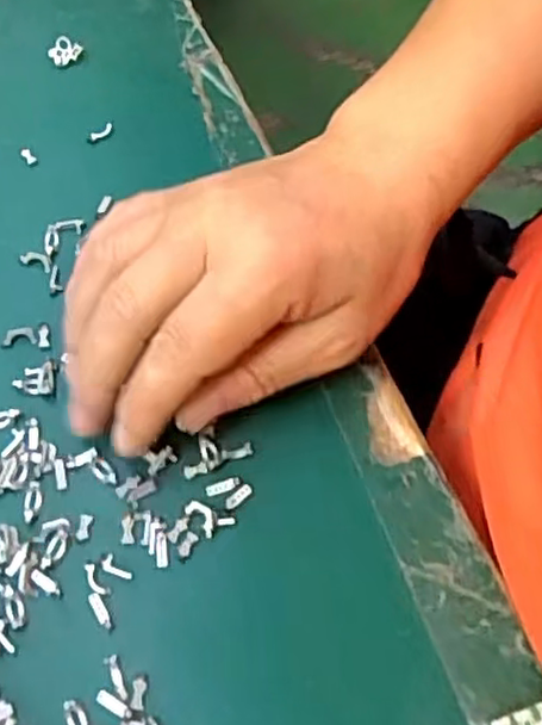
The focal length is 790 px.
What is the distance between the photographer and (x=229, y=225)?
0.23m

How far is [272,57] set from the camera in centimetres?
131.6

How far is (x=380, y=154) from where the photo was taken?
0.851ft

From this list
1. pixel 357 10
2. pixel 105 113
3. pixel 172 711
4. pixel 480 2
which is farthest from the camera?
pixel 357 10

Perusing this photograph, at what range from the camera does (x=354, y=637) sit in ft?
0.85

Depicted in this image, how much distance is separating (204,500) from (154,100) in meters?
0.17

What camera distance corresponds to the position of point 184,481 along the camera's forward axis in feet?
0.88

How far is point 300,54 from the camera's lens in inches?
52.09

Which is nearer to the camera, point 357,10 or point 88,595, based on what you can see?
point 88,595

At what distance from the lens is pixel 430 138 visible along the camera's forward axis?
0.26m

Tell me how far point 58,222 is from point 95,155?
0.116 feet

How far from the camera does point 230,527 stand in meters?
0.26

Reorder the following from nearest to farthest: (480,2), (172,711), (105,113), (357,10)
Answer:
(172,711) → (480,2) → (105,113) → (357,10)

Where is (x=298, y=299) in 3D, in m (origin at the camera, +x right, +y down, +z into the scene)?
(0.007, -0.019, 0.231)

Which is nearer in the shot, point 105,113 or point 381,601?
point 381,601

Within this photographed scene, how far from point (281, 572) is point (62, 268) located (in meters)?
0.13

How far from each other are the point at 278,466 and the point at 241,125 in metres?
0.15

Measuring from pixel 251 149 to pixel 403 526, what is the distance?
0.520 ft

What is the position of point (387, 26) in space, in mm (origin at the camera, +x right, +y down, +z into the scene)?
(201, -581, 1317)

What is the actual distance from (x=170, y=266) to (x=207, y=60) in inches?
5.88

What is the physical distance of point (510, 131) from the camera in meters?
0.28

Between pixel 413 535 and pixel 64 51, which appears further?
pixel 64 51

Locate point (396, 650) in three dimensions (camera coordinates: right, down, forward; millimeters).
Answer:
(36, 84, 260)
